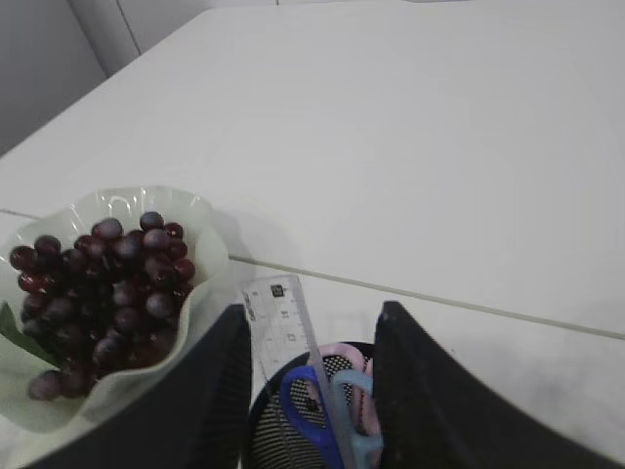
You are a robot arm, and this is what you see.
the spot at pixel column 140, row 169 observed depth (inches) = 22.7
lens-to-spot at pixel column 267, row 245 distance (inches) = 16.9
range offset the spot at pixel column 466, row 82 behind the spot at pixel column 428, row 357 (inches) = 18.7
